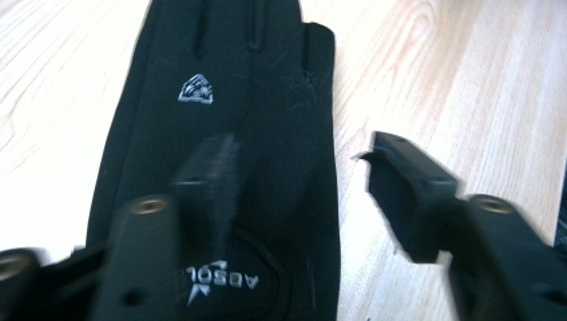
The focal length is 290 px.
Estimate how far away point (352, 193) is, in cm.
15.5
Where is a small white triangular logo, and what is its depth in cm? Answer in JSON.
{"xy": [195, 92], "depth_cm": 15.4}
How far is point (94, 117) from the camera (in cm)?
15.2
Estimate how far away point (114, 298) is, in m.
0.050
